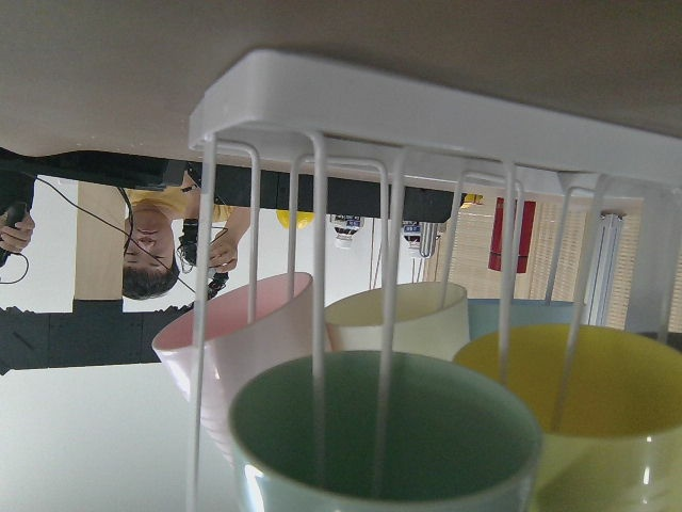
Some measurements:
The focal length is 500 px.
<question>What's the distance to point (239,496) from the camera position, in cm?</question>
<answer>11.3 centimeters</answer>
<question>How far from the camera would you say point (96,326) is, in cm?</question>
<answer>108.4 centimeters</answer>
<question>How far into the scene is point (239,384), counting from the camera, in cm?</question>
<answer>18.9 centimeters</answer>
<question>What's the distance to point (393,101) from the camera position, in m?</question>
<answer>0.111 meters</answer>
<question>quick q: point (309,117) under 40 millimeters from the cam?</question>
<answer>no</answer>
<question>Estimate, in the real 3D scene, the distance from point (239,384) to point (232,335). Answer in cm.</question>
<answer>2.0 centimeters</answer>
